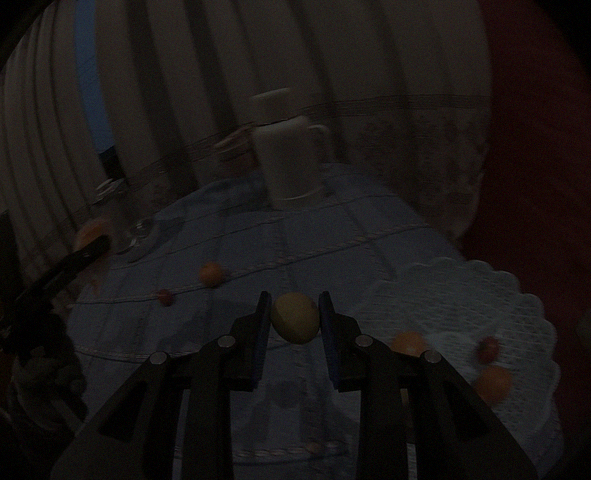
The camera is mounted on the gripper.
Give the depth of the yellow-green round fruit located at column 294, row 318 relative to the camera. The yellow-green round fruit located at column 294, row 318 is at a depth of 0.104 m.
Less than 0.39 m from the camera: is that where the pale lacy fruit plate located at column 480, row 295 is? yes
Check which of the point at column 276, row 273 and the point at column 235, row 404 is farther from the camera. In terms of distance to the camera, between the point at column 276, row 273 and the point at column 235, row 404 the larger belongs to the point at column 276, row 273.
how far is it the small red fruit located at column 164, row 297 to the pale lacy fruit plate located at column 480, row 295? The small red fruit located at column 164, row 297 and the pale lacy fruit plate located at column 480, row 295 sit about 0.436 m from each other.
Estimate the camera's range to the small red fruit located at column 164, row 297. The distance from the camera to the small red fruit located at column 164, row 297 is 0.321 m.
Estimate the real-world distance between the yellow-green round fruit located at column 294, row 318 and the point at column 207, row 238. distance from the yellow-green round fruit located at column 294, row 318 to the point at column 207, row 238 is roughly 0.403 m
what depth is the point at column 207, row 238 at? The distance between the lens and the point at column 207, row 238 is 0.461 m.
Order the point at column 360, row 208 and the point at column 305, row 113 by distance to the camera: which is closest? Between the point at column 360, row 208 and the point at column 305, row 113, the lens is nearest to the point at column 360, row 208.
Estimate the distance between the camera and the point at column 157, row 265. In this image, the depth of the point at column 157, row 265 is roughly 0.429 m.
